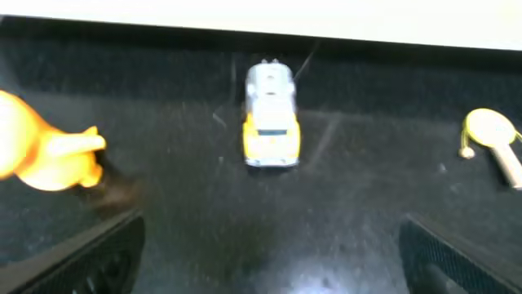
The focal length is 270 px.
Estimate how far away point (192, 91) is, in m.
0.357
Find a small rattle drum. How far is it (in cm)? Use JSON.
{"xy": [493, 143], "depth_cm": 31.7}
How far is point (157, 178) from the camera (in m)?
0.300
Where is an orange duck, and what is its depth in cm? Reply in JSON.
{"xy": [45, 151], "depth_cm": 22.2}
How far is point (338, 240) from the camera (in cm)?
27.4
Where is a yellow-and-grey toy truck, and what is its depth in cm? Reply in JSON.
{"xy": [272, 114], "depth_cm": 25.9}
